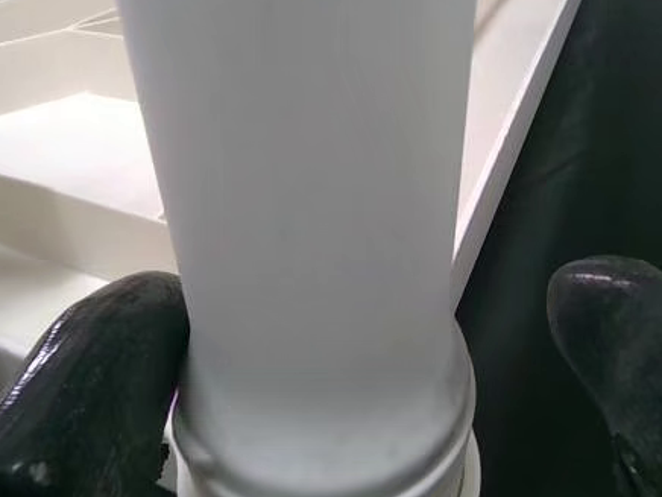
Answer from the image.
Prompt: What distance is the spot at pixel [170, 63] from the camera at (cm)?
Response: I'd estimate 6.0 centimeters.

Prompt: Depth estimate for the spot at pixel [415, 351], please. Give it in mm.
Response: It's about 78 millimeters away.

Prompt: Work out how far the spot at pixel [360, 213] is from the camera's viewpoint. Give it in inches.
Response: 2.6 inches.

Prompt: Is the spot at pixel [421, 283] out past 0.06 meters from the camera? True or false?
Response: True

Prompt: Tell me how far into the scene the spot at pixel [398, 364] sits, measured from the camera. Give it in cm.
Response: Approximately 7.7 centimeters.

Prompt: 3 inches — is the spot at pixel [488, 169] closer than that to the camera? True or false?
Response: False

